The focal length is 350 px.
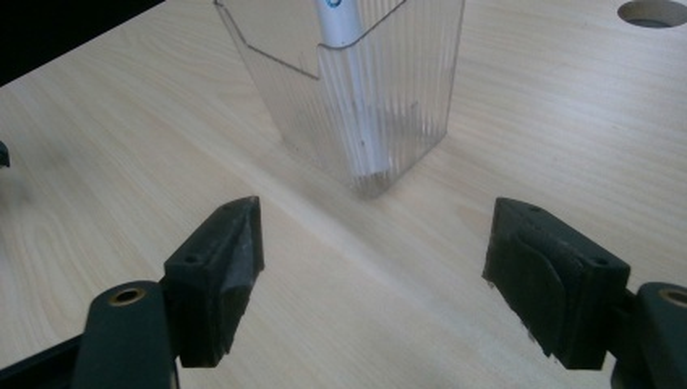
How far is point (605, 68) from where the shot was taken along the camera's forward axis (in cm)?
26.1

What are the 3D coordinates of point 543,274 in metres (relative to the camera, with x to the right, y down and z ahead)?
(0.043, 0.017, 0.075)

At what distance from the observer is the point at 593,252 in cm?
6.8

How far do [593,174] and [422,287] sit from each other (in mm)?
126

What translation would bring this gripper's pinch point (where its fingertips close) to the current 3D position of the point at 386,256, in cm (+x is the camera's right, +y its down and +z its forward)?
(1.6, 2.9, 8.6)

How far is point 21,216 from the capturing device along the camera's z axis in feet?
0.894

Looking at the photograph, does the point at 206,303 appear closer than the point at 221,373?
Yes

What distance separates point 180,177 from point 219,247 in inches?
8.68

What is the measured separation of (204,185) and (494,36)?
276 mm

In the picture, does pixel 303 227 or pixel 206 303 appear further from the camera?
pixel 303 227

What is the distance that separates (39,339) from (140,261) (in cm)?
6.6

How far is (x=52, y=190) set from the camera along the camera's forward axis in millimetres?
286

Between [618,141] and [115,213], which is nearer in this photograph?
[618,141]

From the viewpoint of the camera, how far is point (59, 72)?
16.60 inches

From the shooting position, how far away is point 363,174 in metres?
0.205

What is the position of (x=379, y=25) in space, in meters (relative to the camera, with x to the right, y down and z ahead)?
(0.015, -0.068, 0.141)

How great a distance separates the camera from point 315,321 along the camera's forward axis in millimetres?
182

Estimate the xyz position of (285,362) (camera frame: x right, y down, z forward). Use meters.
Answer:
(-0.028, 0.083, 0.173)

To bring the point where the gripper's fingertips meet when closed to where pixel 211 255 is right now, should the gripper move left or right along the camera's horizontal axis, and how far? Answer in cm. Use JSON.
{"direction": "left", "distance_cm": 3.4}

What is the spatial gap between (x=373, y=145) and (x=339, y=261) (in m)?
0.069

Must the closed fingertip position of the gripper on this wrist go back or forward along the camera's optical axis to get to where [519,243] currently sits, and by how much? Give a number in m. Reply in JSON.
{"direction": "back", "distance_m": 0.029}

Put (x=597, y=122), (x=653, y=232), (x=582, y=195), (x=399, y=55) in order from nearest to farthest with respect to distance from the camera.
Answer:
(x=399, y=55)
(x=653, y=232)
(x=582, y=195)
(x=597, y=122)

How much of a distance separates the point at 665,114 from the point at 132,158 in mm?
390

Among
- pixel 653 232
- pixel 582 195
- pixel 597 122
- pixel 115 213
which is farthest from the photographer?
pixel 115 213

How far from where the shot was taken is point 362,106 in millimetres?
161

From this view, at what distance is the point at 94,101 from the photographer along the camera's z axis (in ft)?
1.194

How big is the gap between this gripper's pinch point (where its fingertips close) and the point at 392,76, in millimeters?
82
